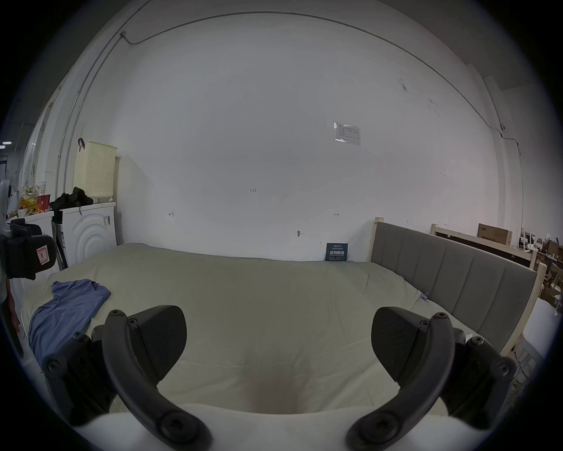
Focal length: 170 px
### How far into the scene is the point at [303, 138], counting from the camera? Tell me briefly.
108.8 cm or so.

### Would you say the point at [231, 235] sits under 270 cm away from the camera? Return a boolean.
true

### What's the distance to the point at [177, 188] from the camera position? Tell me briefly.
Maybe 108.4 cm.

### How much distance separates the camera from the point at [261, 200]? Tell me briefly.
Somewhere near 113.5 cm.

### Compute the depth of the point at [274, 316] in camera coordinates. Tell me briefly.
The depth is 53.3 cm.

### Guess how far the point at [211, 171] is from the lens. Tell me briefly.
The point at [211, 171] sits about 108.5 cm away.

